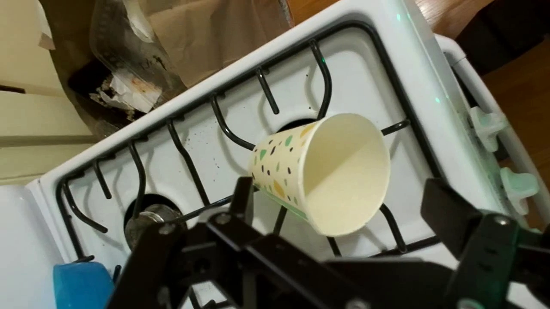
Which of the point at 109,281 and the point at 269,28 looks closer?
the point at 109,281

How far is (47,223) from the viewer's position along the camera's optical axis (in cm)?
44.7

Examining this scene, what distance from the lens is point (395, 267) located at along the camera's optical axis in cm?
9.3

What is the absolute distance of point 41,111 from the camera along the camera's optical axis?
601 mm

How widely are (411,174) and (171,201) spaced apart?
0.957ft

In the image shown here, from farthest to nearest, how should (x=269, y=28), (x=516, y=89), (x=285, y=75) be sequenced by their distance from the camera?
(x=516, y=89) → (x=269, y=28) → (x=285, y=75)

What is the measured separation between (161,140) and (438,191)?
344 millimetres

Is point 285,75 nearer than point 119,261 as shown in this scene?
Yes

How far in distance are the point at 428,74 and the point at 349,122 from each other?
116 millimetres

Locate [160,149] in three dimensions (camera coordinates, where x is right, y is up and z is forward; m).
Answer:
(-0.152, 0.008, 0.409)

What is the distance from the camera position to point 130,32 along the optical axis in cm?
60.4

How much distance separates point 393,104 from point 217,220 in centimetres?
25.3

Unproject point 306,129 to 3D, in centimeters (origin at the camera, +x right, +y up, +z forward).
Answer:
(2.1, 1.9, 22.7)

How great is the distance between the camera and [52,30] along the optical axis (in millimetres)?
516

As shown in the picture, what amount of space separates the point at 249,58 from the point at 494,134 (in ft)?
0.873

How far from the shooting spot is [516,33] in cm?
50.9

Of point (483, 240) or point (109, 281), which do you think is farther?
point (109, 281)

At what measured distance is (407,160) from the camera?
31.5 centimetres

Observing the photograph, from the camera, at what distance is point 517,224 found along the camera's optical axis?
114mm

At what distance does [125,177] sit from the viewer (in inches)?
16.93

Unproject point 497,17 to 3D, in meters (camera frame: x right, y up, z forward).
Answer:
(0.362, 0.228, 0.519)

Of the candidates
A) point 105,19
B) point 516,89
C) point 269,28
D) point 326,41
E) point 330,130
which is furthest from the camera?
point 516,89

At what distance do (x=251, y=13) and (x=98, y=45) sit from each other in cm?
29.9
